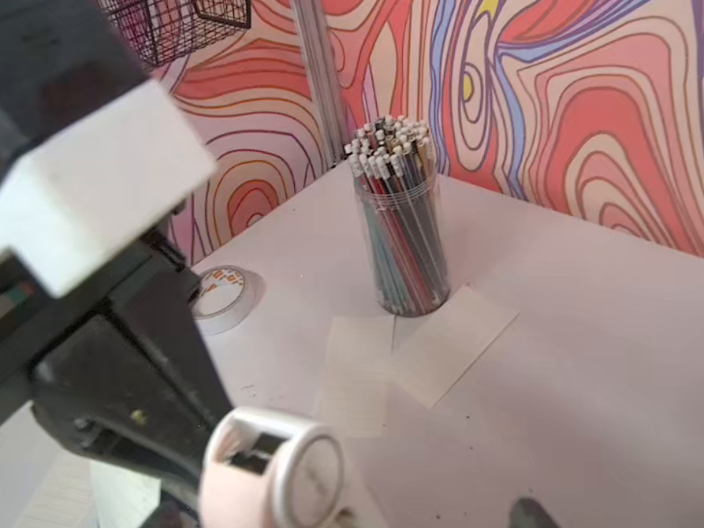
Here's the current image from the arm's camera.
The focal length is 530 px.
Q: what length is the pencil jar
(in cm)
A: 20.2cm
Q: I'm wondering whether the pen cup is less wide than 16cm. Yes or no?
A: yes
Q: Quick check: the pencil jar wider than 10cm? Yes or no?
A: no
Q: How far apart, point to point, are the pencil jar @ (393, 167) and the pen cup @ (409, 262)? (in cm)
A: 10.6cm
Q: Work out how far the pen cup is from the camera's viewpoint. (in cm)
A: 53.9cm
